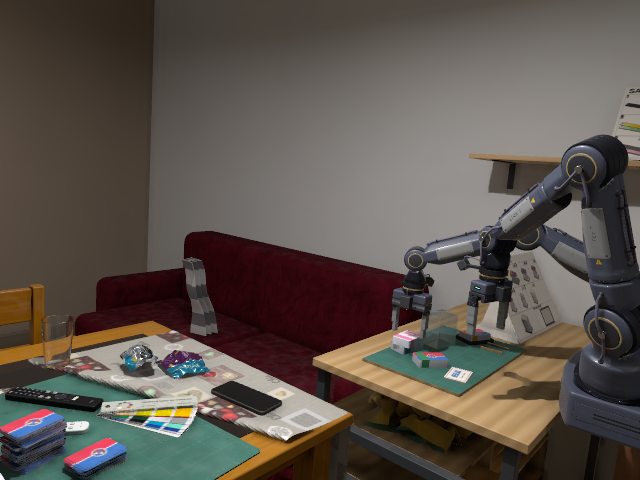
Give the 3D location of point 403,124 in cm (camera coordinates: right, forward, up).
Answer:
(41.0, 246.9, 56.7)

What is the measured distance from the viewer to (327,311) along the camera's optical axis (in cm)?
249.2

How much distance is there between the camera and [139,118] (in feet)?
12.593

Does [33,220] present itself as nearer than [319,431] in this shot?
No

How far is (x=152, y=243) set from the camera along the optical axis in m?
4.011

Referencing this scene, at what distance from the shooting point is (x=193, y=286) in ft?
8.364

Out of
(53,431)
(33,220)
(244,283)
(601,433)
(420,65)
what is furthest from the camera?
(33,220)

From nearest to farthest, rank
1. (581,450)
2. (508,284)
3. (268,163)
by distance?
1. (508,284)
2. (581,450)
3. (268,163)

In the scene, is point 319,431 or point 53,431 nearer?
point 53,431

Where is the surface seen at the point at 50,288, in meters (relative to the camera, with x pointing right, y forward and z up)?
(-1.891, 3.531, -0.340)

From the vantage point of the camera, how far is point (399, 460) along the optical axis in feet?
4.236

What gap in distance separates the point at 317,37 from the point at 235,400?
7.180ft

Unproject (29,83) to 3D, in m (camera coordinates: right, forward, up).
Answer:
(-1.868, 3.235, 1.006)

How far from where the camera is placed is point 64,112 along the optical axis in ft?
11.230

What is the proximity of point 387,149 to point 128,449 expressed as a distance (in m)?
1.911

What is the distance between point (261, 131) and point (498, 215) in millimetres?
1577

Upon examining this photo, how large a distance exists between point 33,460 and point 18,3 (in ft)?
10.470

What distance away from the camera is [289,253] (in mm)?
2751

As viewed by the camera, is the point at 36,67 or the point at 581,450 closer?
the point at 581,450

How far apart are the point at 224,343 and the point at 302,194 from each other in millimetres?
951

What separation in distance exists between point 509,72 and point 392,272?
102.8 cm

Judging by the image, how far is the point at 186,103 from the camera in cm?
360.6

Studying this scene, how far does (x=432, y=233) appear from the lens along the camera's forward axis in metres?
2.402
